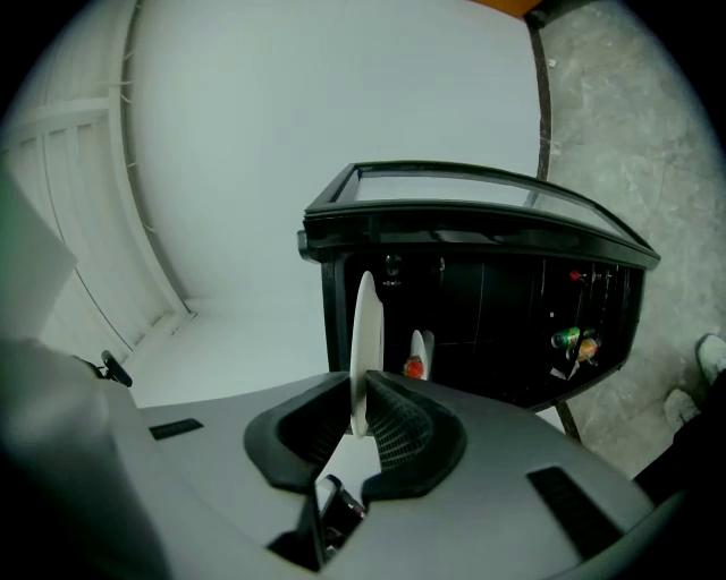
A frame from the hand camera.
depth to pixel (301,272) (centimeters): 95.0
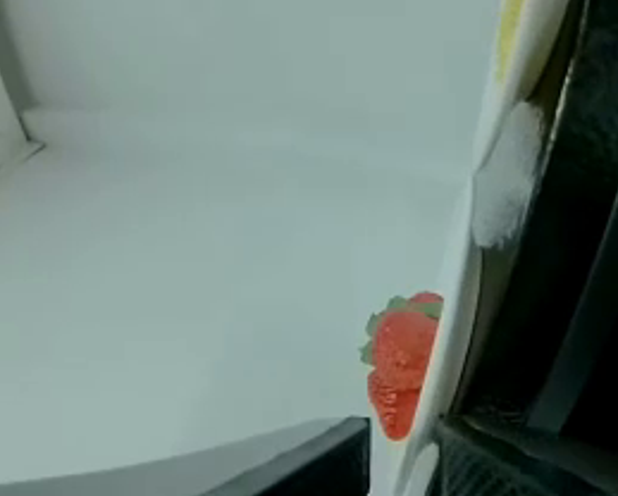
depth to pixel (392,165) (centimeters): 82.1
